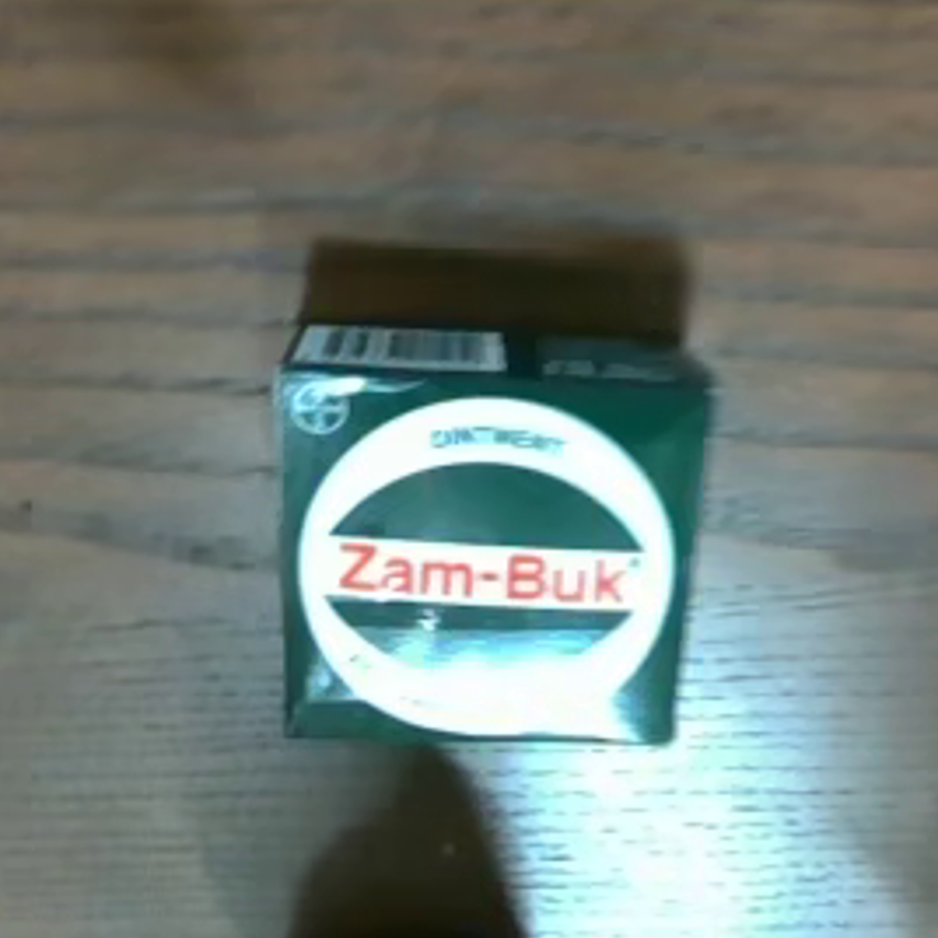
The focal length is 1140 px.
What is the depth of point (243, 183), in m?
0.175
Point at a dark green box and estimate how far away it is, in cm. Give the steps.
Position in the image: (491, 449)
Edge pixels: (283, 531), (692, 536)
Apparent size = sqrt((692 - 283)^2 + (536 - 531)^2) = 409 px
Actual size: about 6.0 cm
Distance from the camera = focal length * actual size / apparent size = 1140 * 6.0 / 409 = 16.7 cm
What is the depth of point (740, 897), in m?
0.224
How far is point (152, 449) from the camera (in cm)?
19.0
